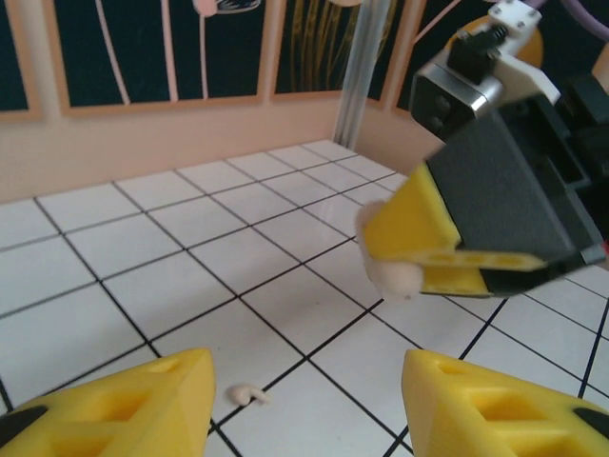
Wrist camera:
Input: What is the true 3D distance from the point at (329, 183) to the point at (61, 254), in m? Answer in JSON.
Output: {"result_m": 0.427}
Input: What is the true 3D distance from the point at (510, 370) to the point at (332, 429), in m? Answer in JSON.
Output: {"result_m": 0.201}
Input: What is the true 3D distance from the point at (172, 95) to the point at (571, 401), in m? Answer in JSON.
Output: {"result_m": 0.597}
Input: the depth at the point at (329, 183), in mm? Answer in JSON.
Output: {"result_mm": 676}
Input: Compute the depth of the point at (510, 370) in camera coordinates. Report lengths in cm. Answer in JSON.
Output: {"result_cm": 37.0}
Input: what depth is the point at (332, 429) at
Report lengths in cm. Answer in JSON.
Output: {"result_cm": 29.0}
